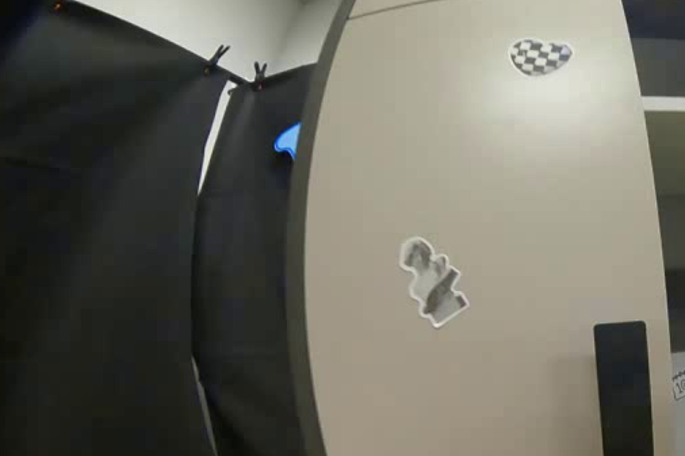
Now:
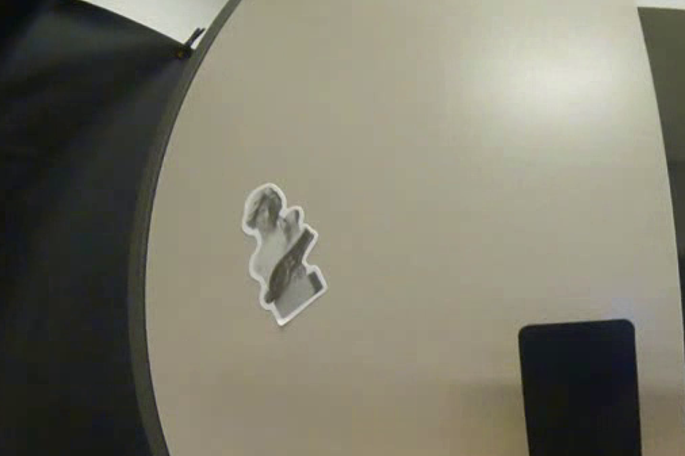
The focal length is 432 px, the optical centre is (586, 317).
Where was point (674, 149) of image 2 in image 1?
[665, 189]
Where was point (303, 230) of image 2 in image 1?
[450, 270]
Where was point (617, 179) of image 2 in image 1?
[634, 245]
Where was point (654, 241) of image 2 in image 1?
[654, 279]
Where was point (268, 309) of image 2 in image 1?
[426, 317]
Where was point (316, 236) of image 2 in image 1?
[459, 273]
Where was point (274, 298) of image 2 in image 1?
[430, 311]
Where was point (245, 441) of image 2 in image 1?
[398, 403]
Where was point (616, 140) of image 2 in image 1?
[633, 222]
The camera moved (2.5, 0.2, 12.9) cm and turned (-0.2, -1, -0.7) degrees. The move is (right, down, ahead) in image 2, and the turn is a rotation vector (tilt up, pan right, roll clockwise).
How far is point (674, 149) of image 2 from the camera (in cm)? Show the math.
Match in image 1: (665, 189)
Lens distortion: too large to triangulate
Estimated depth ~ 38.6 cm
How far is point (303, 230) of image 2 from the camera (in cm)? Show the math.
Match in image 1: (450, 270)
Lens distortion: too large to triangulate
Estimated depth ~ 13.6 cm
